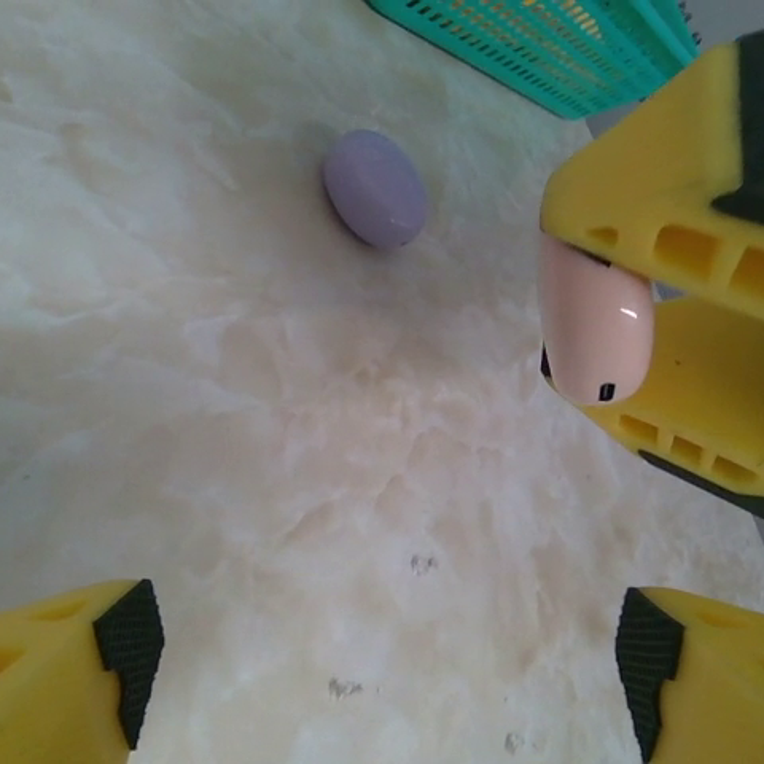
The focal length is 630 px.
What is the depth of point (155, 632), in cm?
9.3
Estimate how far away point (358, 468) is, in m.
0.21
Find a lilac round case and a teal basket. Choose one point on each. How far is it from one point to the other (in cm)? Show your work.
Lilac round case: pixel (374, 187), depth ≈ 24.1 cm
Teal basket: pixel (580, 56), depth ≈ 41.5 cm
Offset across the image ≈ 19.7 cm
Depth offset = 41.5 − 24.1 = 17.4 cm
Total distance = √(offset across the image² + depth offset²) = √(19.7² + 17.4²) = 26.3 cm
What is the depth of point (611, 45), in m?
0.40
